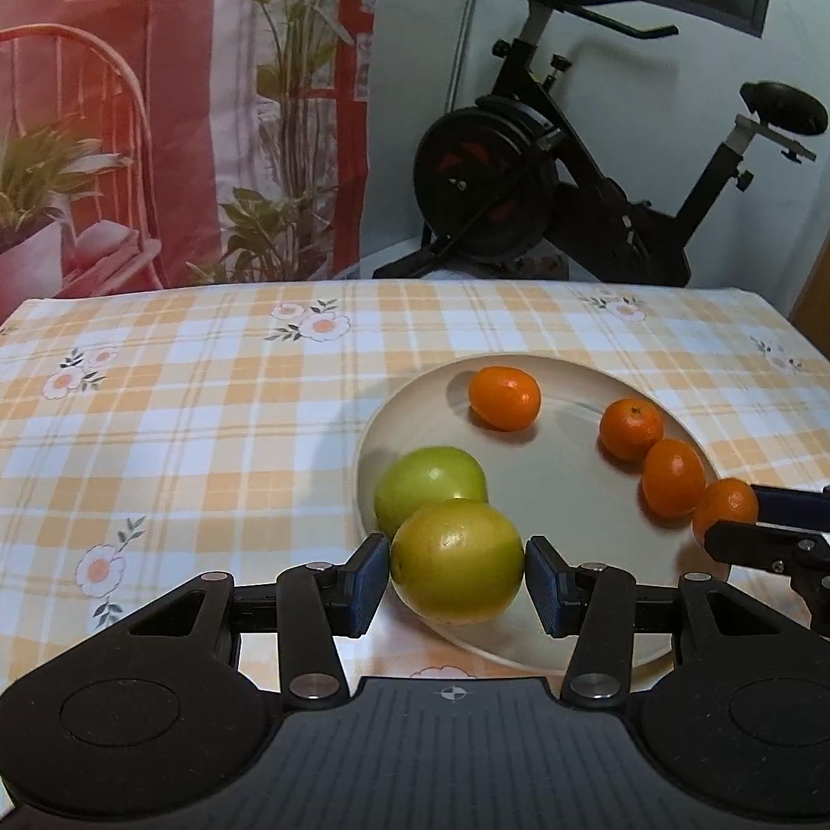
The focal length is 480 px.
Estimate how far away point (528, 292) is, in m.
0.413
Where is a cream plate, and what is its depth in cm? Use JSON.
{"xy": [554, 504], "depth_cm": 24.4}
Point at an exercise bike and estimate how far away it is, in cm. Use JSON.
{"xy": [560, 171], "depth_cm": 111.3}
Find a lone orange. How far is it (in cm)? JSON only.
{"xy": [505, 398], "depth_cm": 25.9}
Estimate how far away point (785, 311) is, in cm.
111.7
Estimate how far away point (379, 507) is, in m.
0.195
